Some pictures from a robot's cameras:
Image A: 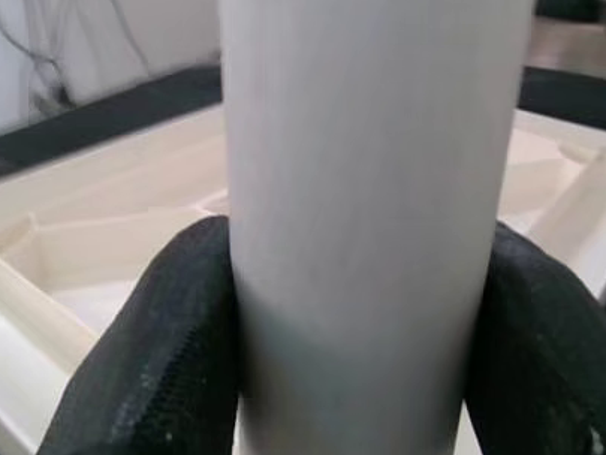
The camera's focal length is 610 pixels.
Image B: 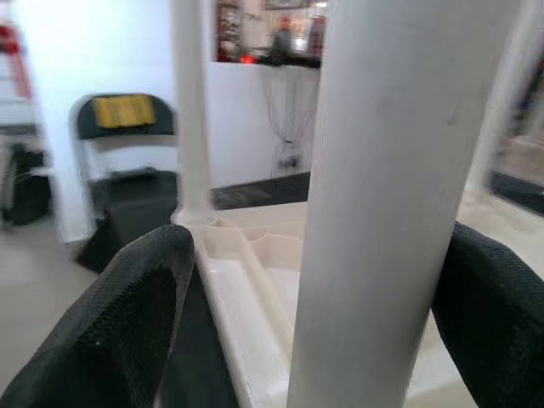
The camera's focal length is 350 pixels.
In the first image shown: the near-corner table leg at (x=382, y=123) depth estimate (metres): 0.06
